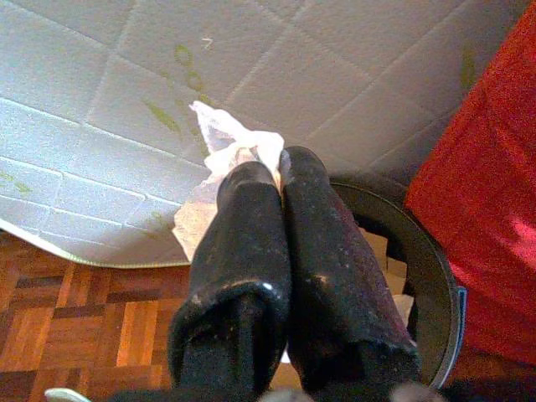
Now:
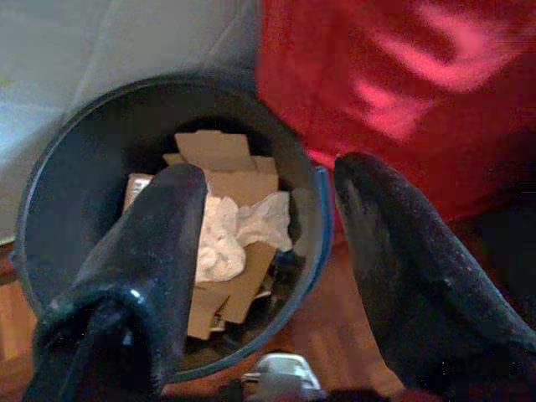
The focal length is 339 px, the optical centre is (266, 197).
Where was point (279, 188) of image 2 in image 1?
[404, 292]
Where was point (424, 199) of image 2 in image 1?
on the gripper
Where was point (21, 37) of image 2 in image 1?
hidden
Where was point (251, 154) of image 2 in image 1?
[387, 256]
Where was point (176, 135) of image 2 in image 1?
hidden
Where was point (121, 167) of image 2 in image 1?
hidden
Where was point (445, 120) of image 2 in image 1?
out of view
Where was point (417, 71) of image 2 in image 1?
out of view
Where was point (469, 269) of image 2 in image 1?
on the gripper
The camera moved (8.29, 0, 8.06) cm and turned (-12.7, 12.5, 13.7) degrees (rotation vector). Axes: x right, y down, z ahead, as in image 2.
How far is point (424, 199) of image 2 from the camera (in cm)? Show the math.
In image 1: it moves with the camera, so can't triangulate
Depth by eye ≈ 7.1 cm
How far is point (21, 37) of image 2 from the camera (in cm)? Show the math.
In image 1: hidden, so can't triangulate
Depth by eye ≈ 26.2 cm
